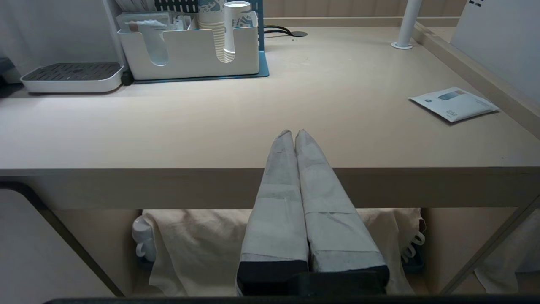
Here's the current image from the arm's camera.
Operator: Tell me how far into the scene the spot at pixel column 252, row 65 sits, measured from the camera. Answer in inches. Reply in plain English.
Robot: I'd say 23.7 inches.
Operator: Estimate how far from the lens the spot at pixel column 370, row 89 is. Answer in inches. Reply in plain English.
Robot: That's 22.4 inches.
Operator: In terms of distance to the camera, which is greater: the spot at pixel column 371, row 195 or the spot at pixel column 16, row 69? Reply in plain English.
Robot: The more distant is the spot at pixel column 16, row 69.
